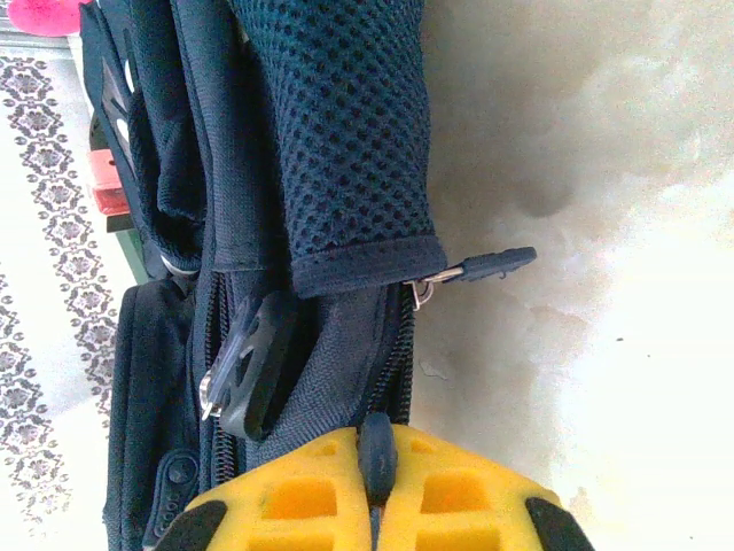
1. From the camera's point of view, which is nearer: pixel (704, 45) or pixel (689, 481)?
Pixel (704, 45)
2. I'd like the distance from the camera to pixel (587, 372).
~140 mm
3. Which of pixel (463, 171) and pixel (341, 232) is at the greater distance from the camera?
Pixel (463, 171)
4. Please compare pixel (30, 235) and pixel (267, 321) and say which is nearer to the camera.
Pixel (267, 321)
